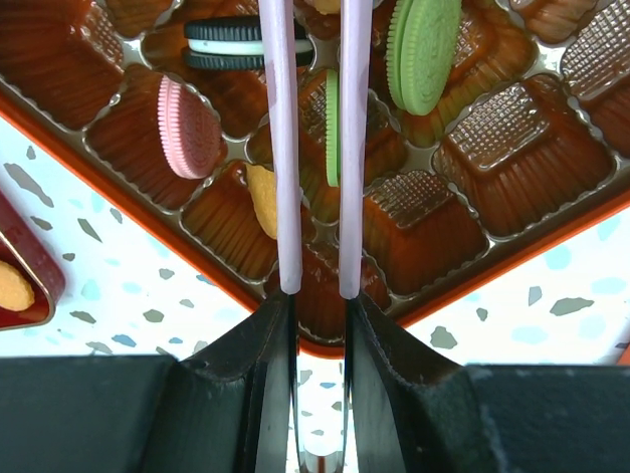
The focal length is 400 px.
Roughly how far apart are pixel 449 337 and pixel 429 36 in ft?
0.554

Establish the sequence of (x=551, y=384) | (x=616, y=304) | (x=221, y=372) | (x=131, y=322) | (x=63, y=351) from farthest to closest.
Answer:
(x=63, y=351), (x=131, y=322), (x=616, y=304), (x=221, y=372), (x=551, y=384)

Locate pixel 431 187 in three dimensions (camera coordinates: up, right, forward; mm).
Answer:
(22, 52, 176)

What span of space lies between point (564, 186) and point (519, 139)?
0.124ft

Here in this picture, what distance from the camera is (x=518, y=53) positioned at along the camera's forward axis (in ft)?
0.365

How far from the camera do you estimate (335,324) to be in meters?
0.172

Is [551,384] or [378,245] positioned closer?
[551,384]

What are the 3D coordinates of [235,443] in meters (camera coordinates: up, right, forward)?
(-0.031, -0.012, 0.058)

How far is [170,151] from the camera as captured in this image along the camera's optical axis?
0.471ft

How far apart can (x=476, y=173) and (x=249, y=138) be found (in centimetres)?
9.6

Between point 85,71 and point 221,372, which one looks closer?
point 221,372

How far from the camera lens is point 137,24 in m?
0.123

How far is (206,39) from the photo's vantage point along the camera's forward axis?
0.399 feet

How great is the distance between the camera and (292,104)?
0.294ft

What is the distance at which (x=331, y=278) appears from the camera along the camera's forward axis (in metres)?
0.176

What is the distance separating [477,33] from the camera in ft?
0.452

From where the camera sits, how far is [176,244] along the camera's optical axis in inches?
6.06

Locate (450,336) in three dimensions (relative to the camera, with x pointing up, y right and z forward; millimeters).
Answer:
(-59, 79, 228)

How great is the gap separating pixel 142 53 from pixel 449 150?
0.118m

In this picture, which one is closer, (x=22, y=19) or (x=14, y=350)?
(x=22, y=19)

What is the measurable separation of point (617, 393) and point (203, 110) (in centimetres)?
15.2

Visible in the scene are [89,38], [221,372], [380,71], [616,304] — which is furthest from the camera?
[616,304]

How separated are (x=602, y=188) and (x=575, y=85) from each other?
5.0 centimetres
